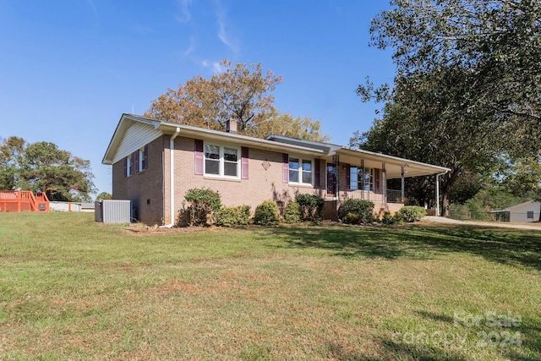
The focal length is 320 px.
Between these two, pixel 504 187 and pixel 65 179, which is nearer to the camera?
pixel 504 187

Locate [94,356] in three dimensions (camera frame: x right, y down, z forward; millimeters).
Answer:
(-1308, 1304, 2365)

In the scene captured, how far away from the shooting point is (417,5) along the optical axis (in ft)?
24.9

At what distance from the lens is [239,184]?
13.2 m

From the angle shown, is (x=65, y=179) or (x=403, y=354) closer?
(x=403, y=354)

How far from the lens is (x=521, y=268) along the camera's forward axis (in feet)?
18.9

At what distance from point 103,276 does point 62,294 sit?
821 mm

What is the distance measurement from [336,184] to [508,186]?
15.4 meters

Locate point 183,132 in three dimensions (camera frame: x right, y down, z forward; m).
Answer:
(-3.12, -1.73, 11.48)

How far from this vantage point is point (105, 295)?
147 inches

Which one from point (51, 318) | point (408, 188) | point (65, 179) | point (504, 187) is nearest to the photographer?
point (51, 318)

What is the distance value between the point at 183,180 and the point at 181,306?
880 cm

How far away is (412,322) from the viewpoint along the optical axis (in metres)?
3.08

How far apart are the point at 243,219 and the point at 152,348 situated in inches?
384

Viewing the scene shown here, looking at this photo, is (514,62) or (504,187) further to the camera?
(504,187)

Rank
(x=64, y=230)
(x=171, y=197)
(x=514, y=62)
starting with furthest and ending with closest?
(x=171, y=197) → (x=64, y=230) → (x=514, y=62)

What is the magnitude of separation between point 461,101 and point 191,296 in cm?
698

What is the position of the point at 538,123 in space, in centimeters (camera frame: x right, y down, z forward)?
(758, -163, 903)

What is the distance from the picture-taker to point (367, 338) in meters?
2.73

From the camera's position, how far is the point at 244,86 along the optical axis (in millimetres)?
29031

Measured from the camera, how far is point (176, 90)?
2788cm

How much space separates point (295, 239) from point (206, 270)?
4.21 metres

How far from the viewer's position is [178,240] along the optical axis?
8.42 metres
